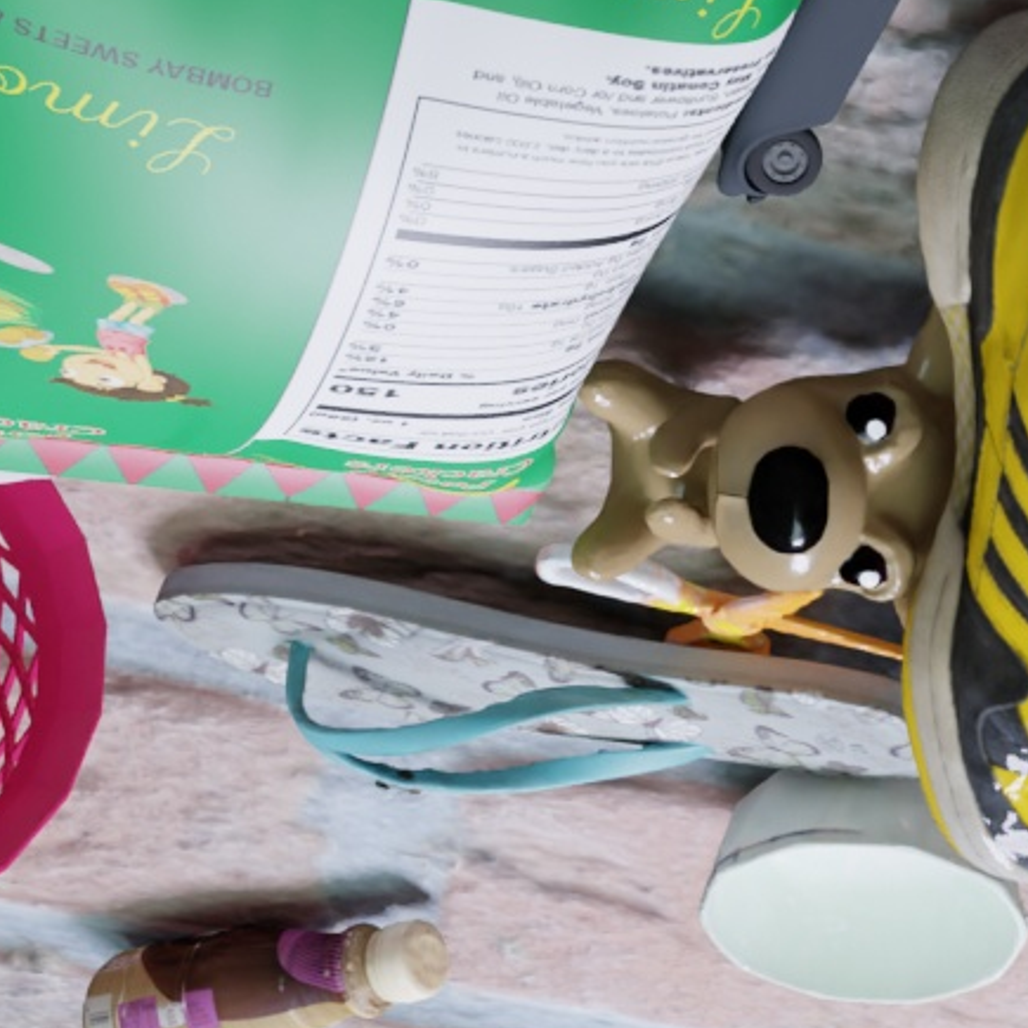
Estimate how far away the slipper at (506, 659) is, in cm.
72.8
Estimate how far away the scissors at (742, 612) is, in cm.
68.5
